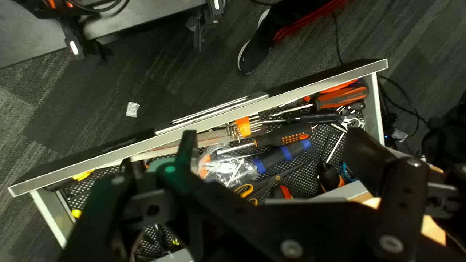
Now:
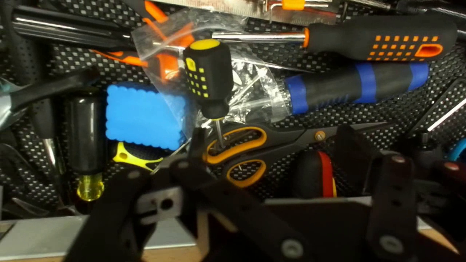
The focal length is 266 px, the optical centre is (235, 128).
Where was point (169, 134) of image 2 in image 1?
hidden
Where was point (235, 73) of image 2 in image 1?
[231, 164]
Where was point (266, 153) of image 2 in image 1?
[255, 194]
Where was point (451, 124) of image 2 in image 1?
[338, 152]
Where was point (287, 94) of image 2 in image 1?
[255, 166]
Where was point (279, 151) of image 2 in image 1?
[261, 191]
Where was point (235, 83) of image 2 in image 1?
[232, 168]
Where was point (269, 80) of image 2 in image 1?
[245, 163]
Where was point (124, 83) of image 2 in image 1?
hidden
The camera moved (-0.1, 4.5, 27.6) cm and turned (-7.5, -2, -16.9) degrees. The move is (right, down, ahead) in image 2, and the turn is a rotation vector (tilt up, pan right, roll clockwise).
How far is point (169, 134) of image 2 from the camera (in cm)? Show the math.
Same point in image 1: hidden, so can't triangulate
Depth by eye ≈ 21.2 cm
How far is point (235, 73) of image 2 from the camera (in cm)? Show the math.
Same point in image 1: (231, 164)
Lens distortion: small
Without the rotation = (231, 164) rotated by (7.5, 2, 16.9) degrees = (235, 128)
Disparity in y = 128 − 73 = 55 px
Pixels from centre = 128 − 128 = 0 px
Depth = (focal length × move down − pixels from centre × move ahead) / disparity = (266 × 4.5 − 0 × 27.6) / 55 = (1197 − 0) / 55 = 1197 / 55 = 21.8 cm
